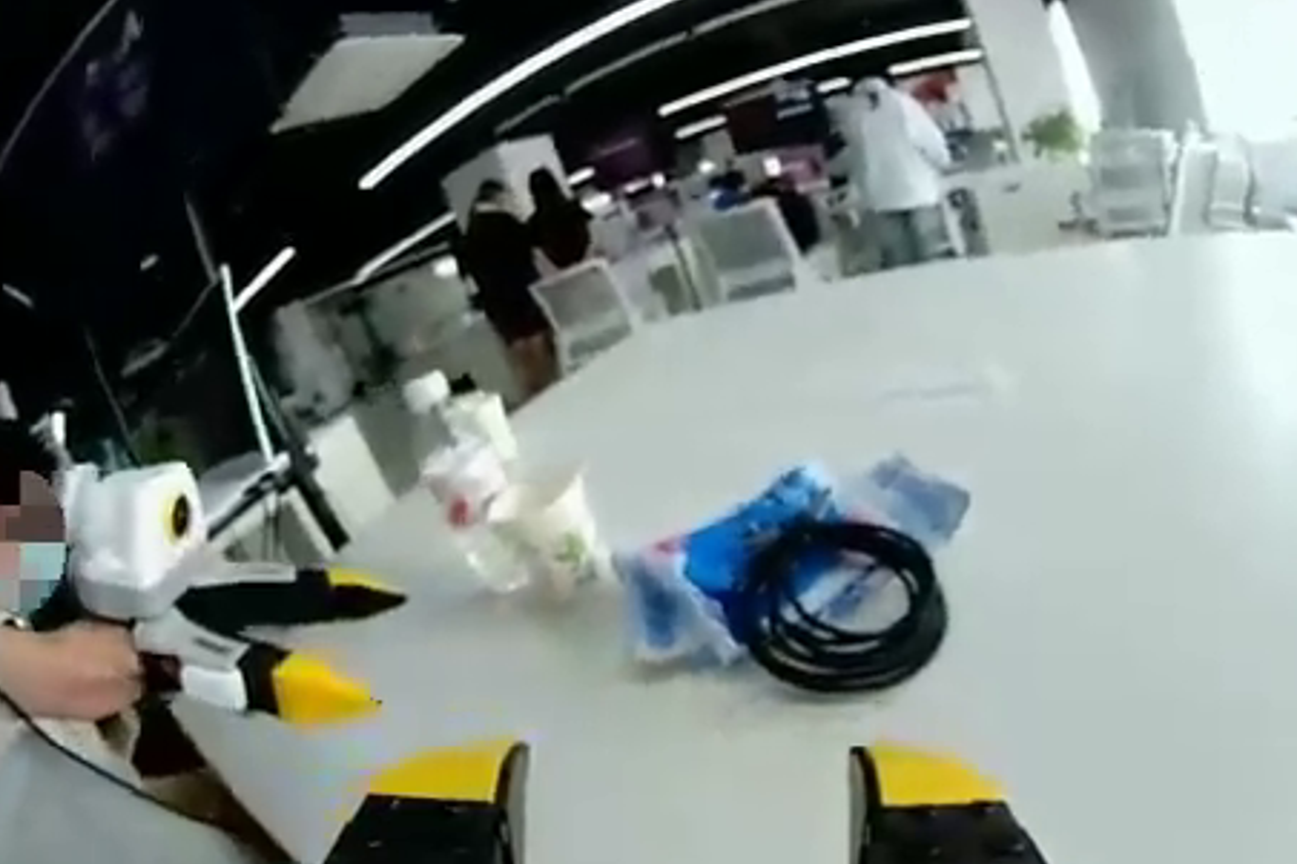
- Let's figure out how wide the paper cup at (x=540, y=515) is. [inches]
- Around 2.2 inches, I'd say.
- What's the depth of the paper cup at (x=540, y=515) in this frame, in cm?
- 37.8 centimetres, roughly.
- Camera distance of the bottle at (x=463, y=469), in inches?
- It's roughly 16.6 inches from the lens.
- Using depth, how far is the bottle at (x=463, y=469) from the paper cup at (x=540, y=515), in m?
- That's roughly 0.086 metres.
